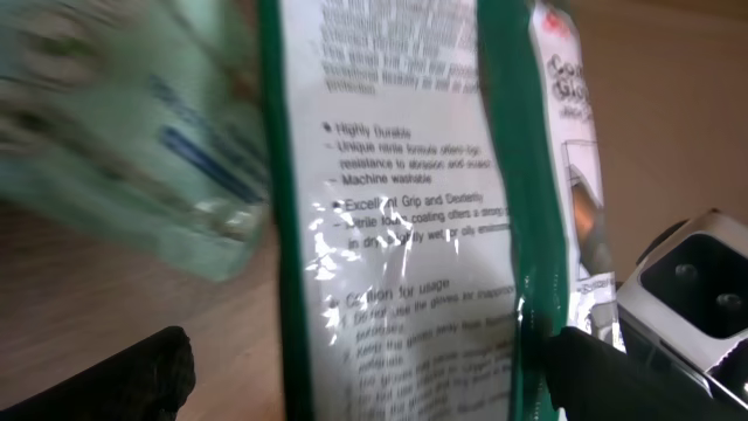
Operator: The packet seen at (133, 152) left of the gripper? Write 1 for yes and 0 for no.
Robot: 1
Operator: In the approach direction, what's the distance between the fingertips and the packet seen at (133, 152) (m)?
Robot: Roughly 0.038 m.
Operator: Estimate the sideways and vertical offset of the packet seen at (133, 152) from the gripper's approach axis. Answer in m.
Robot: 0.072 m left; 0.038 m up.
